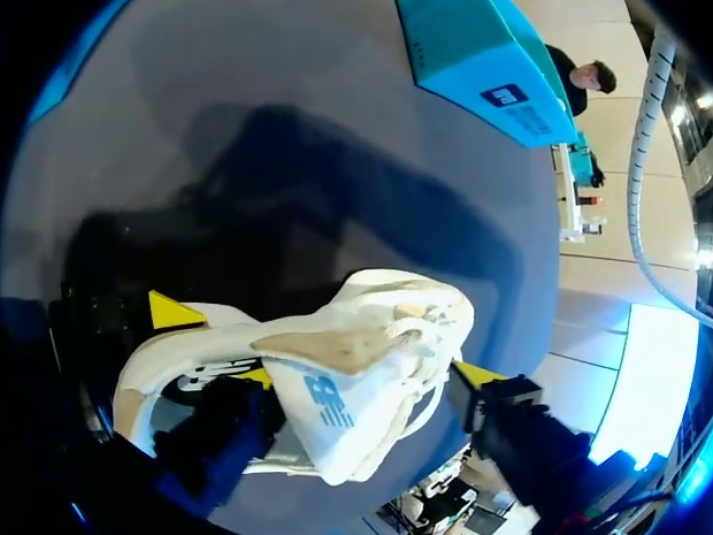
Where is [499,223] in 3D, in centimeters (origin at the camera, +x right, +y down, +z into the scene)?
(22.9, -7.3, 33.7)

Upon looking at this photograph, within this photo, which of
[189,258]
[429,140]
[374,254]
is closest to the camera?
[189,258]

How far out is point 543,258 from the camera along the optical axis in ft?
1.580

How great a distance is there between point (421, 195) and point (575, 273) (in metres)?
1.958

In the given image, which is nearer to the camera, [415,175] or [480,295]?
[415,175]

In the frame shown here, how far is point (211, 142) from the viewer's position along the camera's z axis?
0.454 ft

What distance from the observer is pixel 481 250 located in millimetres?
311

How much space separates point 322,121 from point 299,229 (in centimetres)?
9.7

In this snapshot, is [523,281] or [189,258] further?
[523,281]

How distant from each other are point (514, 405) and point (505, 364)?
0.458 metres

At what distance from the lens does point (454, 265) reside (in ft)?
0.925

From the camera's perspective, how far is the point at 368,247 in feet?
0.709

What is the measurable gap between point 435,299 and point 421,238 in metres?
0.092

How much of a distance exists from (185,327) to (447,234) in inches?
10.66

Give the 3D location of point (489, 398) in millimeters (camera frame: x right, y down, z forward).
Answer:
(49, 49, 70)

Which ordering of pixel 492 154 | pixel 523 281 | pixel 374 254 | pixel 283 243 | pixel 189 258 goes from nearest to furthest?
pixel 189 258, pixel 283 243, pixel 374 254, pixel 492 154, pixel 523 281

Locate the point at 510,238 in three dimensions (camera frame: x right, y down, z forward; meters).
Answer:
(0.268, -0.053, 0.362)

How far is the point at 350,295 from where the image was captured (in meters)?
0.195

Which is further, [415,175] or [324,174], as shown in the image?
[415,175]

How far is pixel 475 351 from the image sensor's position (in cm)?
33.2

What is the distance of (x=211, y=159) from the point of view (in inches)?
5.55

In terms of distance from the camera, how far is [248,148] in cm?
15.5

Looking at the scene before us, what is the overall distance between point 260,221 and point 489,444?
0.616 feet
